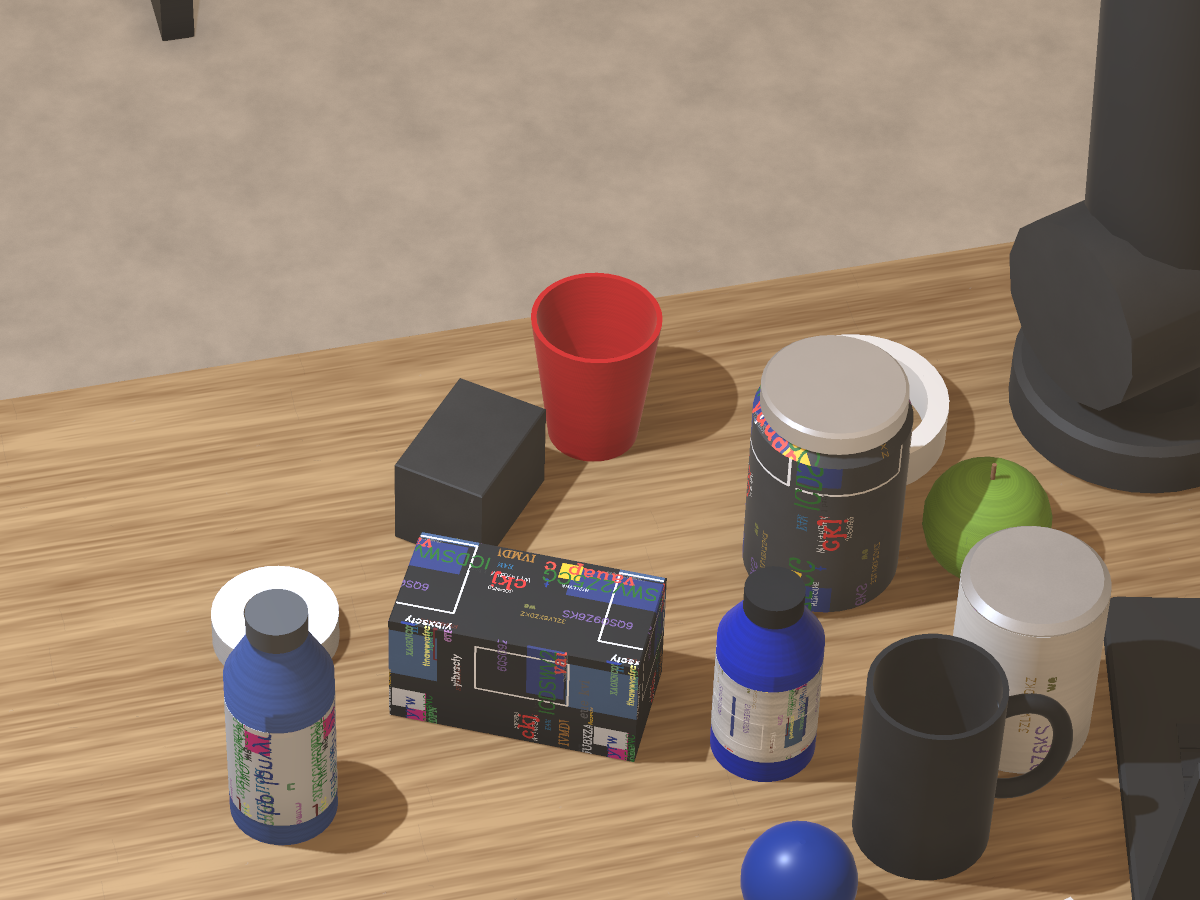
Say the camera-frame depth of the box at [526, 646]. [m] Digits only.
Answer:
2.12
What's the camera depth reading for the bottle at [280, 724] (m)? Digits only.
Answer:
2.06
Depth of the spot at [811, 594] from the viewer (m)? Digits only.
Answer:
2.22
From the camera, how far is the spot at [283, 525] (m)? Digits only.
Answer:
2.27
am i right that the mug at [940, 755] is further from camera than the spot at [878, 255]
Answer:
no
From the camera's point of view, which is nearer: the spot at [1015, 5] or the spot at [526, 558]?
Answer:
spot at [526, 558]
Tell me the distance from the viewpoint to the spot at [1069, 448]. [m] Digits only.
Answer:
2.30
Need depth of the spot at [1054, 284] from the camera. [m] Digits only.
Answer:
2.27
